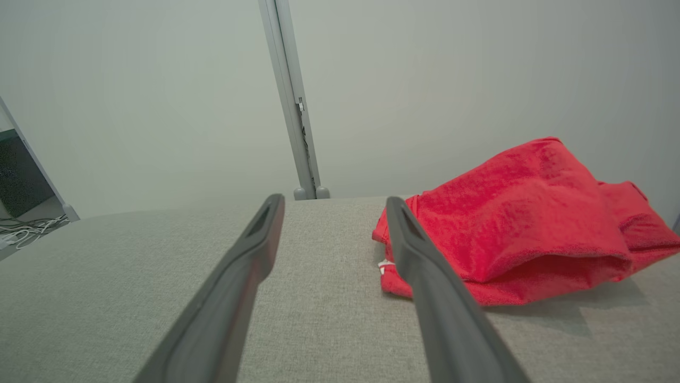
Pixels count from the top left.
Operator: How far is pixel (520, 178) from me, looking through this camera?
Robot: 10.3 inches
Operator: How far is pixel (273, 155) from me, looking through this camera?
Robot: 29.9 inches
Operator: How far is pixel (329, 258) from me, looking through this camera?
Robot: 12.1 inches
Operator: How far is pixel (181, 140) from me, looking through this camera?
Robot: 30.7 inches
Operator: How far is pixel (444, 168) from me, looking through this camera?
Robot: 27.6 inches
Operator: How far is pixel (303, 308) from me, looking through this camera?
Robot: 9.8 inches
